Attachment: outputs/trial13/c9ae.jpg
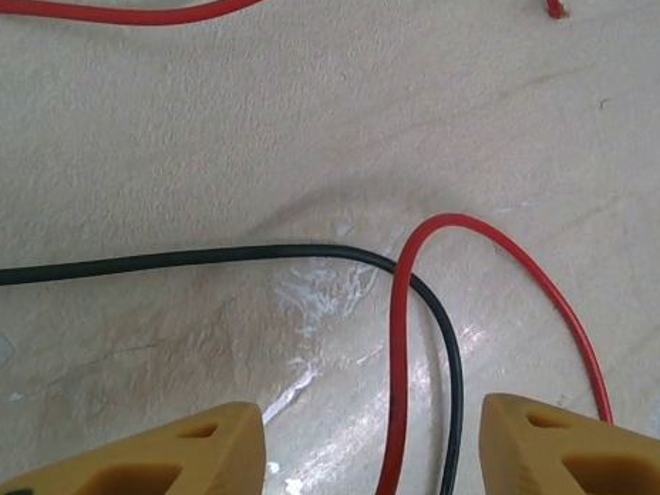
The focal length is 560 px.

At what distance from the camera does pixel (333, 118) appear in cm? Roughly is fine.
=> 14
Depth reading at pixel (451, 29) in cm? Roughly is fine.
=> 15
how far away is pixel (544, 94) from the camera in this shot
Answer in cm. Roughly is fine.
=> 16
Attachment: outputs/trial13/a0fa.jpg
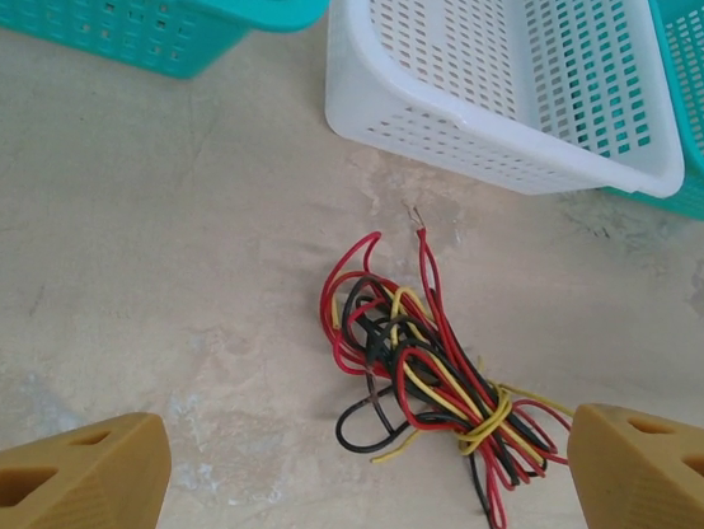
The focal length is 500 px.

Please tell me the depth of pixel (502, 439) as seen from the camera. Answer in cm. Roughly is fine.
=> 28
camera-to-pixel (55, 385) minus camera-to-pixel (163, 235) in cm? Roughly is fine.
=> -4
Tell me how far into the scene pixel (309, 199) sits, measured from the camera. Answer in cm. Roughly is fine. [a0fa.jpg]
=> 30
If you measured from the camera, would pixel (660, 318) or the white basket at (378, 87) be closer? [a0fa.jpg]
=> white basket at (378, 87)
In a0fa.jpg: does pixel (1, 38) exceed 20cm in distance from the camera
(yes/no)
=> yes
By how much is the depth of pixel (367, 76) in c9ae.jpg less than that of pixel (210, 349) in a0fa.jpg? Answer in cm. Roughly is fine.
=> 11
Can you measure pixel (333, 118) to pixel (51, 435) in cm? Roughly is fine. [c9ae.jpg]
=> 10
